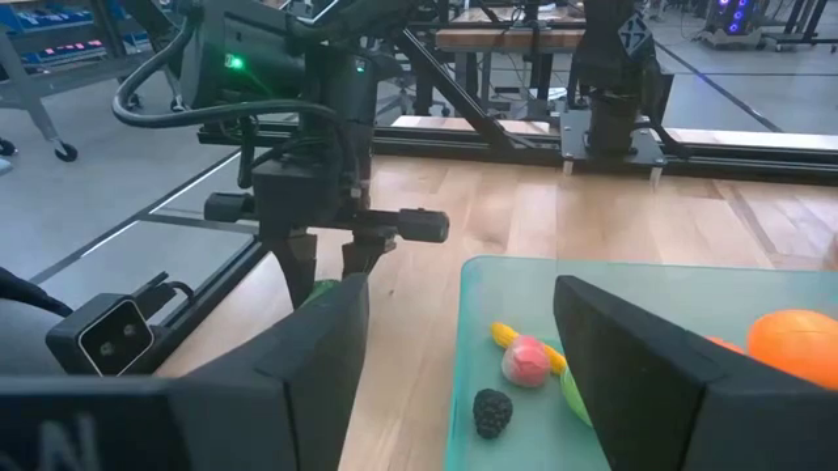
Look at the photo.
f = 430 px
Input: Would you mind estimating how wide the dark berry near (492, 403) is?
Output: About 2.1 cm.
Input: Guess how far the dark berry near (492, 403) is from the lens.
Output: About 24.9 cm.
